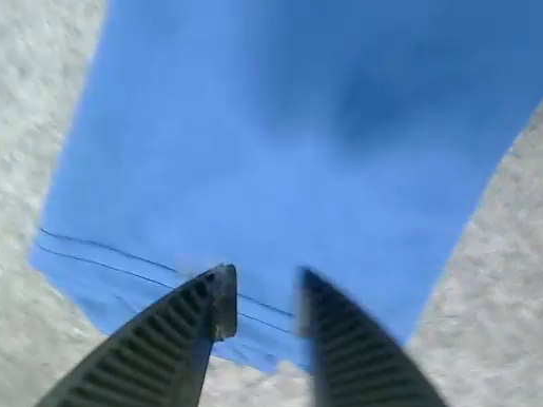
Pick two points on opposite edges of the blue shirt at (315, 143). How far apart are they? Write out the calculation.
True size ≈ 16.0 cm
Opposite edges: (87, 73), (480, 194)
Size in pixels = √((480 - 87)² + (194 - 73)²) = 411 px
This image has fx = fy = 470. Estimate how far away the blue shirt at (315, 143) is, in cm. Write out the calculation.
Depth = focal length × true size / size in pixels = 470 × 16.0 / 411 = 18.3 cm
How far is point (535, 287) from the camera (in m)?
0.18
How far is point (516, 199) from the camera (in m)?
0.18
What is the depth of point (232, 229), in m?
0.20
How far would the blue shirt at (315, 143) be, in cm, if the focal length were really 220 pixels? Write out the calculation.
Depth = focal length × true size / size in pixels = 220 × 16.0 / 411 = 8.6 cm
